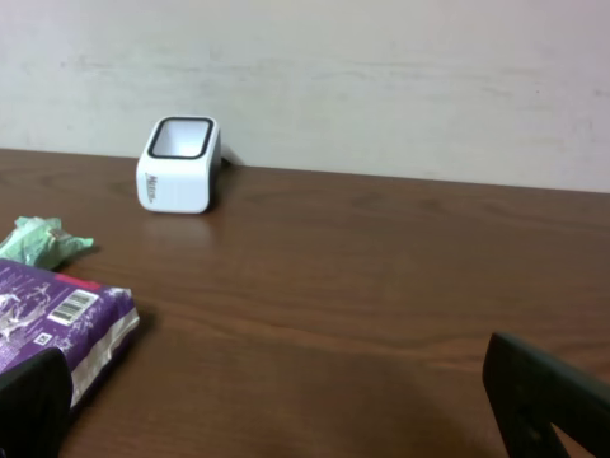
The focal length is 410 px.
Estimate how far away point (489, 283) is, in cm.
38.4
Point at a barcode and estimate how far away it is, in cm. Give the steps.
Position in the image: (80, 299)
Endpoints: (57, 322), (87, 293)
Apparent size = sqrt((87 - 57)^2 + (322 - 293)^2) = 42 px
Real size: about 2.7 cm
Depth = focal length * real size / apparent size = 410 * 2.7 / 42 = 26.4 cm
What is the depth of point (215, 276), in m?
0.40
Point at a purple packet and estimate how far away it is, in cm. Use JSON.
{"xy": [20, 311], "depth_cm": 26.5}
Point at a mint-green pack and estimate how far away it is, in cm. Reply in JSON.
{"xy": [37, 246], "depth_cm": 37.4}
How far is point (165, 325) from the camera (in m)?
0.34
